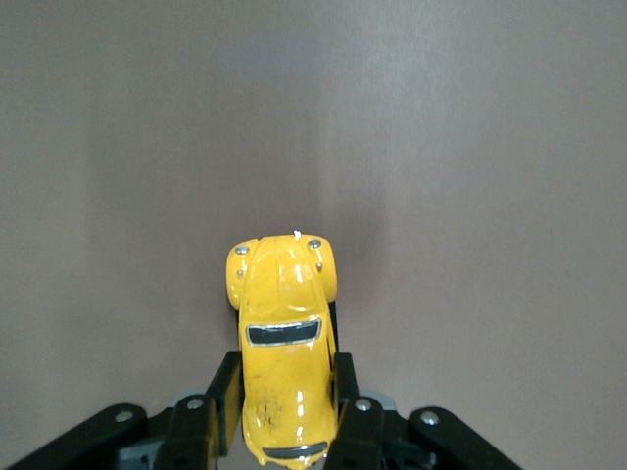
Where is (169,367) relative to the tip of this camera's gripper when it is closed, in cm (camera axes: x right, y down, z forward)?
(-5.7, 0.1, 1.0)

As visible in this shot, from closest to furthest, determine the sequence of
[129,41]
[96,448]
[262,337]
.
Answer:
[96,448] → [262,337] → [129,41]

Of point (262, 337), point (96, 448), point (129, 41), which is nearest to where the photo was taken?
point (96, 448)

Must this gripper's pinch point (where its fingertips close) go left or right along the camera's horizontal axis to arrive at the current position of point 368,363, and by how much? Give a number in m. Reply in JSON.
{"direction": "right", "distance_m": 0.035}

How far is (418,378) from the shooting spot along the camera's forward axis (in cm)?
17.4

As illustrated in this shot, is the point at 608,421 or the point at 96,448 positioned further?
the point at 608,421

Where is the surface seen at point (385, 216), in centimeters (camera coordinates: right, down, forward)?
(3.2, -0.9, 17.3)

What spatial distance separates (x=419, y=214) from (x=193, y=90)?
11.7 cm

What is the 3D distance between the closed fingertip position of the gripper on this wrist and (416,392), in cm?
6.0

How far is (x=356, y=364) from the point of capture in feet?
0.57

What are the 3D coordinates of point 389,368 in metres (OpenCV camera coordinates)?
(0.034, 0.061, 0.174)

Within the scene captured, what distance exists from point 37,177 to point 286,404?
0.493 ft

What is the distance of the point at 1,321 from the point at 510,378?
0.24 metres

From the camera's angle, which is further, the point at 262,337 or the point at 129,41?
the point at 129,41

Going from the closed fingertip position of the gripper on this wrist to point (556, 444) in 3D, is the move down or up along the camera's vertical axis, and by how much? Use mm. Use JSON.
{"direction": "down", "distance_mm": 37}

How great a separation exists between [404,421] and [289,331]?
0.168 feet

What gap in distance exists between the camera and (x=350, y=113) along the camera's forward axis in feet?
0.56

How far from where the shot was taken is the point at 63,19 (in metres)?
0.17

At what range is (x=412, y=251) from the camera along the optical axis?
17.3 centimetres

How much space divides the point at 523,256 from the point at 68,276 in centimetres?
21.0

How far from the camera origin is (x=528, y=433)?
0.17m

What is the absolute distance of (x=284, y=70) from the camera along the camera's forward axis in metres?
0.17

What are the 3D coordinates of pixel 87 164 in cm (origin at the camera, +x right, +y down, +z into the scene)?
(-10.4, -3.3, 17.2)

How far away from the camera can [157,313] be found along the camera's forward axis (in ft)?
0.57

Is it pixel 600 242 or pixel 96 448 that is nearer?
pixel 96 448

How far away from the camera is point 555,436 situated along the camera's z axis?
0.17 meters
